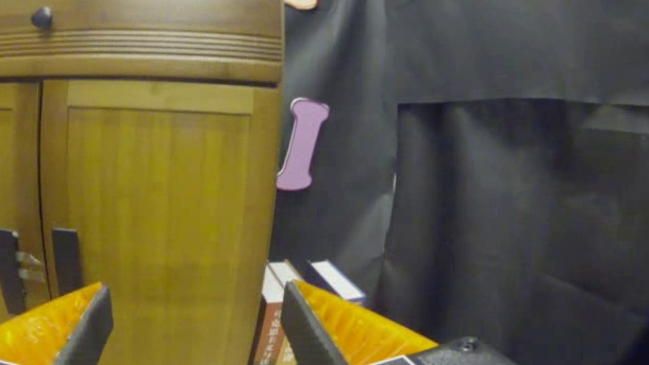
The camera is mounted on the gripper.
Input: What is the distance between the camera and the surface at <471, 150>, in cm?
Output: Approx. 84.1 centimeters.
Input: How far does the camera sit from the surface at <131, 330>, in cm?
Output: Approx. 36.9 centimeters.
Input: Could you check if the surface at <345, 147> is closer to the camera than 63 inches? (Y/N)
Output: Y.
